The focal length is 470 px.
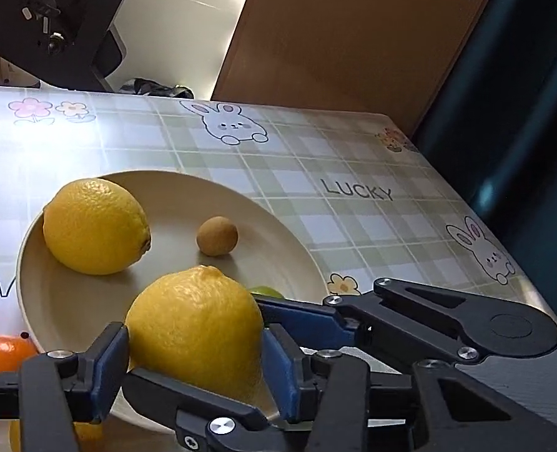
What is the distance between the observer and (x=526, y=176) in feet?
1.871

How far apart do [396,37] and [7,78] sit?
3.386 ft

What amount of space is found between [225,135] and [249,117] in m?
0.057

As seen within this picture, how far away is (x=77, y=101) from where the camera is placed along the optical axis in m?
0.399

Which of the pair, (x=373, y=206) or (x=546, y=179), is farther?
(x=546, y=179)

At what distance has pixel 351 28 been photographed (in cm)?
60.1

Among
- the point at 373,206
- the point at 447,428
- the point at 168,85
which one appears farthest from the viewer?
the point at 168,85

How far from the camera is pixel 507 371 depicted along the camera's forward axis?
0.466 feet

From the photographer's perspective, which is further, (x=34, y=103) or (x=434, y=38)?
(x=434, y=38)

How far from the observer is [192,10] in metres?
1.128

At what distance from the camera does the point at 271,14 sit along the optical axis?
0.594 m

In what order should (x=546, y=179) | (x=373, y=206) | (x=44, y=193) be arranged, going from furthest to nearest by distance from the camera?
(x=546, y=179) > (x=373, y=206) > (x=44, y=193)

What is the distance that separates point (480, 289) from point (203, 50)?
102.1 cm

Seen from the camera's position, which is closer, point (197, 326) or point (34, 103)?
point (197, 326)

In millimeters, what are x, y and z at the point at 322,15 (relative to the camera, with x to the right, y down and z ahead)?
(69, -284, 592)

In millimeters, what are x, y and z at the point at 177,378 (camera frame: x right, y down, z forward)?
(-30, 48, 138)

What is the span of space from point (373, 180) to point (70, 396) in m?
0.441

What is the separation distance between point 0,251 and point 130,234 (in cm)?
9.0

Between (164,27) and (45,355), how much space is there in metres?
1.221

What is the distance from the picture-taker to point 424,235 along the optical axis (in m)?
0.457

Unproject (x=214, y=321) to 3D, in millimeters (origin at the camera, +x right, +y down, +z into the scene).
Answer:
(-20, 30, 146)

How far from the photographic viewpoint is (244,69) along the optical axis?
2.131 feet

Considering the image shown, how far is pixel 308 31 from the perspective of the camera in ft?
1.992
